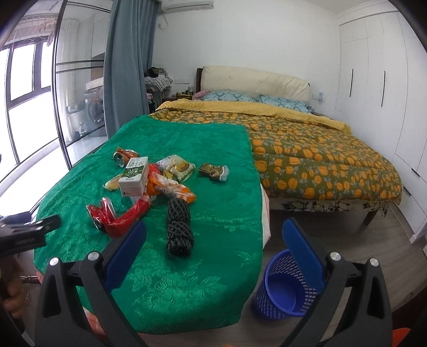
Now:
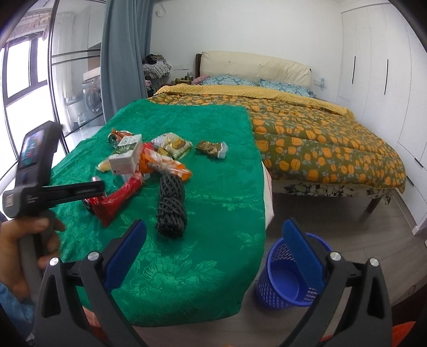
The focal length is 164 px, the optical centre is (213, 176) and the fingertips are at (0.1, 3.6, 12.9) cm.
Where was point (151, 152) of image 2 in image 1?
[158, 175]
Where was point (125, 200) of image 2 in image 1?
[135, 221]
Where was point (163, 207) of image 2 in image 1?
[173, 230]
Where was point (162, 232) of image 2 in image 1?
[173, 252]
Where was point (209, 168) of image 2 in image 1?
[212, 190]
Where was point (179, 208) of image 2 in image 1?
[187, 231]
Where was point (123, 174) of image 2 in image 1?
[132, 196]
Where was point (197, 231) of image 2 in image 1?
[202, 250]
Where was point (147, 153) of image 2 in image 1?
[154, 177]
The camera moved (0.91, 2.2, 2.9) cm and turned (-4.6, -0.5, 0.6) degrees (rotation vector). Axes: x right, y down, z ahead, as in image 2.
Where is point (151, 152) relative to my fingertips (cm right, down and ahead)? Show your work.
In image 1: (158, 175)
Lens distortion: too large to triangulate
Depth by eye ≈ 30.6 cm
Right of the camera ≈ -12.4 cm
Down from the camera ≈ -4.8 cm
Offset = (right, down, depth) - fingertips = (-12.4, -4.8, 30.6) - (0.1, 3.6, 12.9) = (-12.5, -8.4, 17.7) cm
Between the fingers? no
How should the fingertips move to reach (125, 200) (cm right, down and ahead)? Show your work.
In image 1: (135, 221)
Lens distortion: too large to triangulate
Depth by eye ≈ 24.9 cm
Right of the camera ≈ -15.2 cm
Down from the camera ≈ 4.1 cm
Offset = (right, down, depth) - fingertips = (-15.2, 4.1, 24.9) - (0.1, 3.6, 12.9) = (-15.3, 0.5, 12.0) cm
Between the fingers? no
